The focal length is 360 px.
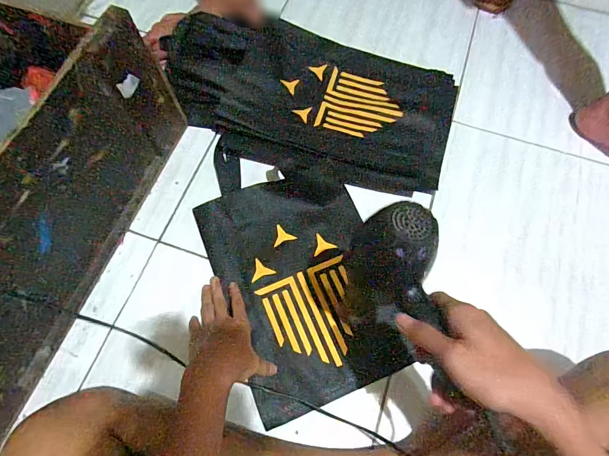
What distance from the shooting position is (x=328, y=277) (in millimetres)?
556

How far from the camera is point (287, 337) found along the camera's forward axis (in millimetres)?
528

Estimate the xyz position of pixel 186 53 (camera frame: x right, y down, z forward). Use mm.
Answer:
(-214, -316, 655)

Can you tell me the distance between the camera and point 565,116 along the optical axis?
0.704 m

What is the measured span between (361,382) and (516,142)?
525 millimetres

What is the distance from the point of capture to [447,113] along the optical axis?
68.5 cm

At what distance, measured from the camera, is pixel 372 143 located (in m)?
0.641

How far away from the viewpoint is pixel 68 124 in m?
0.448

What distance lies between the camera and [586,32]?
840 millimetres

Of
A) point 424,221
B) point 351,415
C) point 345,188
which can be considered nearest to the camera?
point 424,221

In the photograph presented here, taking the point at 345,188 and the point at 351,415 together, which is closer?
the point at 351,415

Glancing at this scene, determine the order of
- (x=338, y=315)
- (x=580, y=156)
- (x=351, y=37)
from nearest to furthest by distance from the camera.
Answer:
(x=338, y=315) → (x=580, y=156) → (x=351, y=37)

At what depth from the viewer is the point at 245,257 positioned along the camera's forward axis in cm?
57.4

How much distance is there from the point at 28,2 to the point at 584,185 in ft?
3.528

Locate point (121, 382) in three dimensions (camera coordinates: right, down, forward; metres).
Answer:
(-0.256, 0.217, 0.507)

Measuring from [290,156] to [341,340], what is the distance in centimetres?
32.0

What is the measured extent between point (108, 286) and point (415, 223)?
0.470 meters

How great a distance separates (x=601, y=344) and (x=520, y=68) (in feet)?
1.826

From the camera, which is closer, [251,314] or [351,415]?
[351,415]

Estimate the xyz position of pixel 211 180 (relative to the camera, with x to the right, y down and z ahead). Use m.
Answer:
(-0.160, -0.082, 0.623)

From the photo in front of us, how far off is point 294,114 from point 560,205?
0.495m

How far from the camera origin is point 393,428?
484 mm
